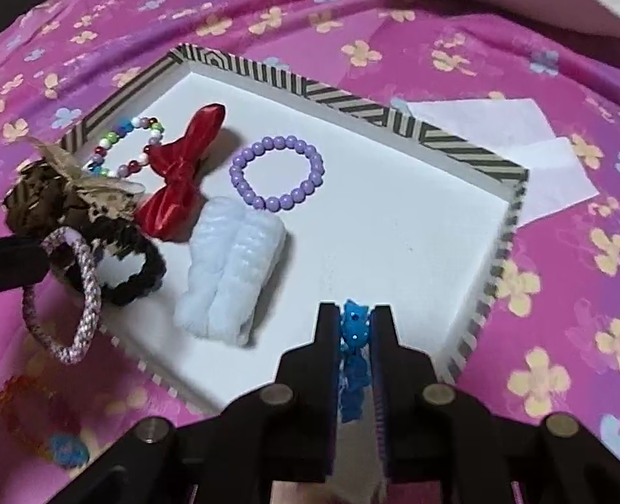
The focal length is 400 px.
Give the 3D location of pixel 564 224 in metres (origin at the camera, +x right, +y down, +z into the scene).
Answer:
(0.189, -0.017, 0.255)

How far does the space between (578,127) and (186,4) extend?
1.704 feet

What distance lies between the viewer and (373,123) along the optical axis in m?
0.286

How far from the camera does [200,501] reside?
5.1 centimetres

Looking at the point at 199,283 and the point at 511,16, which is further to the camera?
the point at 511,16

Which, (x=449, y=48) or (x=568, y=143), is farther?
(x=449, y=48)

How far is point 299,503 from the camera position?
0.597 ft

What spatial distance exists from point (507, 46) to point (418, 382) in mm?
421

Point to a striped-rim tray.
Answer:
(496,237)

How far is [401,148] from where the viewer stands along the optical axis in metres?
0.288

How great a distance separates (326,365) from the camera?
91mm

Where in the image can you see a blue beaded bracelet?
[354,355]

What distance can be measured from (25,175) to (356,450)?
0.305m

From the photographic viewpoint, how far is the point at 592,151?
0.291m

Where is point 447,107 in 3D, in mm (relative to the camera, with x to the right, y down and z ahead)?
(122, -128, 324)

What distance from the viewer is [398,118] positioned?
27.0 centimetres

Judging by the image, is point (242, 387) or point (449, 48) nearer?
point (242, 387)

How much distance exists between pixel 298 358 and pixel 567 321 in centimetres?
21.0

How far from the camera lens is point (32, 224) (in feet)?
0.723
